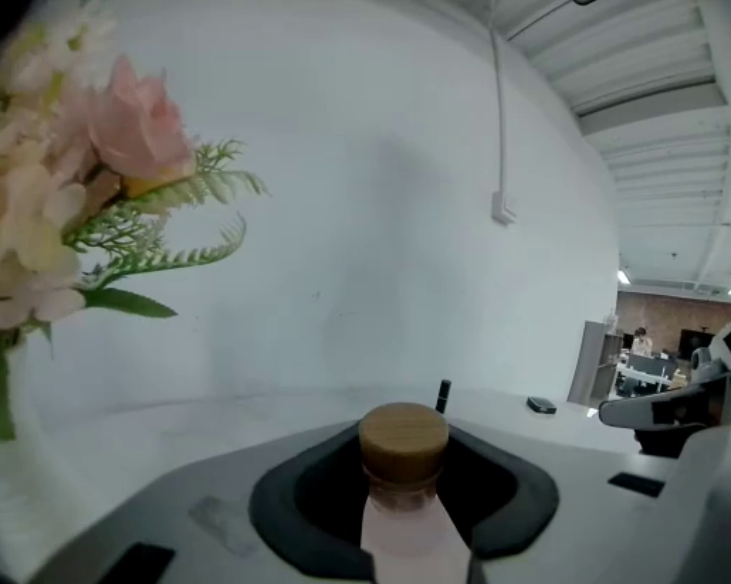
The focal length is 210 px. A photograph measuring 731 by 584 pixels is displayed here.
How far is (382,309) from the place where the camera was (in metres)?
0.491

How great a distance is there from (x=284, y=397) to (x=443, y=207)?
59.3 cm

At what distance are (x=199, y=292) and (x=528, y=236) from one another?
0.986 meters

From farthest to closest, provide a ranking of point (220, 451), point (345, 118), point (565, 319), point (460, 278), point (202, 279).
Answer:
point (565, 319), point (460, 278), point (345, 118), point (202, 279), point (220, 451)

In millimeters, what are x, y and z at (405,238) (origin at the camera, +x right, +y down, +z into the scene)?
(94, -129, 505)

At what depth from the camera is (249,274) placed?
405 mm

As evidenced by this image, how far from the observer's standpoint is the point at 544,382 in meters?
0.743

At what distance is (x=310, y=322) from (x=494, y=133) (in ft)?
2.820

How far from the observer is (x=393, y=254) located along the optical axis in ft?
1.631

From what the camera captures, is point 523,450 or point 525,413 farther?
point 525,413

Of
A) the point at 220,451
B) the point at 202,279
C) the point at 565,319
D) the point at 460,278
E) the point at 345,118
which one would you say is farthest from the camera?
the point at 565,319

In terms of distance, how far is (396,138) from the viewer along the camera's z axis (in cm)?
48.9

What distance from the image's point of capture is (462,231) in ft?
1.821

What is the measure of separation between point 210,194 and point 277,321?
29.0cm

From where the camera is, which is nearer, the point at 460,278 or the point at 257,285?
the point at 257,285

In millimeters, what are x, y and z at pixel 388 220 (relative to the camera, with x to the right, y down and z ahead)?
(51, -168, 490)

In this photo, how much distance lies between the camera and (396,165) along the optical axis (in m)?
0.491

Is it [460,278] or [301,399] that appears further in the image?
[460,278]

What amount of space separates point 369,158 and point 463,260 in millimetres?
360

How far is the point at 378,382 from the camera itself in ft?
1.608

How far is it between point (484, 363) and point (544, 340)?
15.84 inches

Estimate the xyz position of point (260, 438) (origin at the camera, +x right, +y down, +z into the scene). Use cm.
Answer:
(-16.1, 21.1, 26.2)

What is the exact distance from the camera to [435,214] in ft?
1.731
